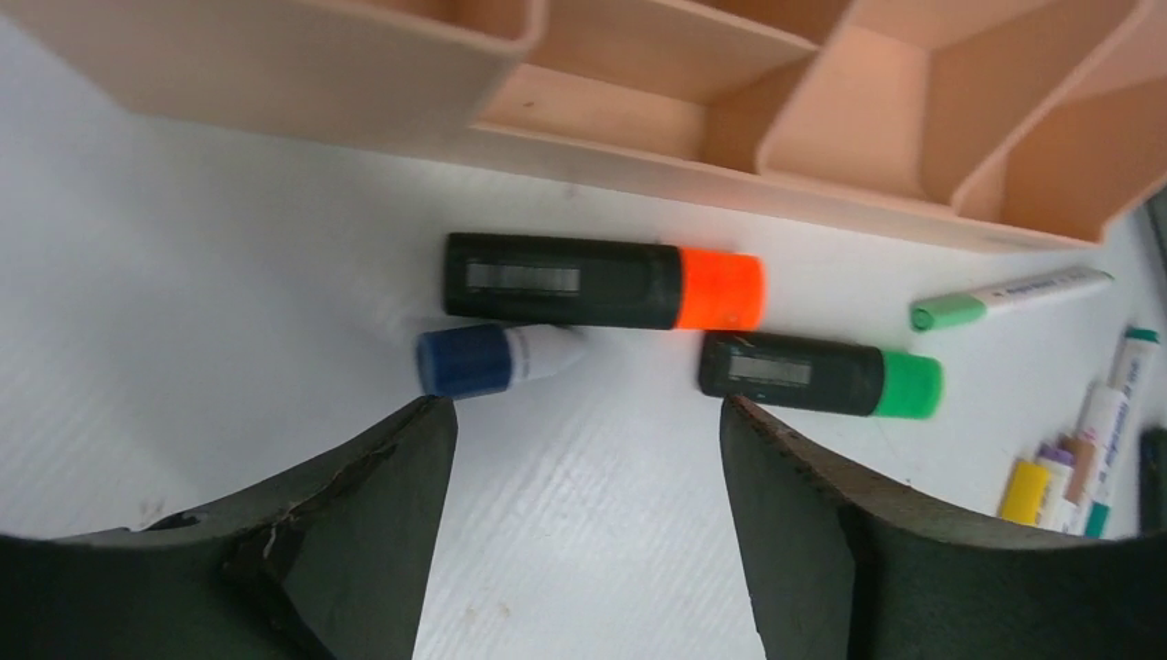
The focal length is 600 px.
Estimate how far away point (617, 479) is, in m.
0.203
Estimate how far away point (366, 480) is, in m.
0.091
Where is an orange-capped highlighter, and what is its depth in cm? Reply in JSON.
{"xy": [520, 278], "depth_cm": 17.2}
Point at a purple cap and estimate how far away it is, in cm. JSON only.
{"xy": [1056, 454], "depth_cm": 28.0}
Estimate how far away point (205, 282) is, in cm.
15.6
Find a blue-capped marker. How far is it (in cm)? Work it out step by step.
Pixel: (479, 358)
Endpoints: (419, 369), (582, 344)
Apparent size = √((582 − 419)² + (369 − 344)²) = 165 px
True size ≈ 4.9 cm
Distance from the camera = focal length × true size ÷ apparent size = 600 × 4.9 ÷ 165 = 17.8 cm
